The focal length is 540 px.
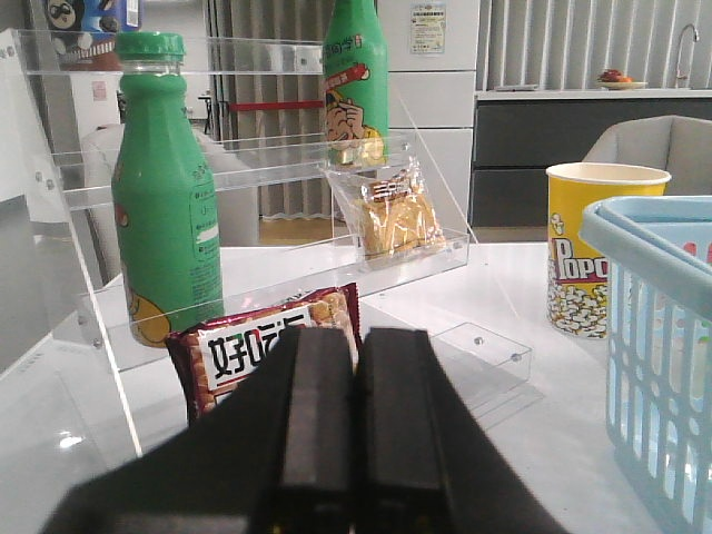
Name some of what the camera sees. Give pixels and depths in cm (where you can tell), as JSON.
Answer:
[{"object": "maroon snack bag", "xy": [263, 346]}, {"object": "bread", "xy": [391, 217], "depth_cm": 50.3}, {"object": "acrylic shelf", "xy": [267, 166]}]

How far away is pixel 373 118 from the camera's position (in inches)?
21.15

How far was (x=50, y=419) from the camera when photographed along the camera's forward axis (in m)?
0.471

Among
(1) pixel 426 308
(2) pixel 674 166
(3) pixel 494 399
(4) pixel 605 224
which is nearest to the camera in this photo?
(4) pixel 605 224

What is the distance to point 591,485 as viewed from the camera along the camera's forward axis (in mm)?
386

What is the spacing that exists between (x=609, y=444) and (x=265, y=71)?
0.442 metres

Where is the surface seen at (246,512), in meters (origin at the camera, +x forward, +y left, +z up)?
(0.062, 0.013, -0.031)

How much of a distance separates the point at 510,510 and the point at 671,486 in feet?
1.101

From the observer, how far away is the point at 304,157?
0.492 metres

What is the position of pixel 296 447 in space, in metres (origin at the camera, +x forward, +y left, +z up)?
(0.077, 0.009, -0.029)

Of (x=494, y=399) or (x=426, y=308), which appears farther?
(x=426, y=308)

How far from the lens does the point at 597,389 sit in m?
0.503

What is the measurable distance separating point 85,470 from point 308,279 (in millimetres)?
216

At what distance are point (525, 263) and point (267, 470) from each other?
0.824 metres

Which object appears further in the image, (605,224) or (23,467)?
(23,467)

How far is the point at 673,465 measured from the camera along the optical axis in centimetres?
32.8

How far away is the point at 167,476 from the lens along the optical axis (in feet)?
0.222

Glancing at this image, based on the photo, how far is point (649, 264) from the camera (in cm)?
29.6
